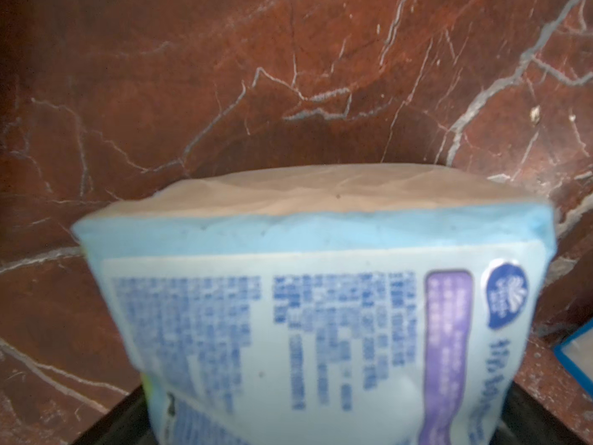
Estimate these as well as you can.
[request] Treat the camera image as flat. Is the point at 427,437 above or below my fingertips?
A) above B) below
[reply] B)
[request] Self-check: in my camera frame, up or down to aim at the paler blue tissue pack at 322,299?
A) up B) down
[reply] A)
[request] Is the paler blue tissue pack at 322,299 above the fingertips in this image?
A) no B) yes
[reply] B)
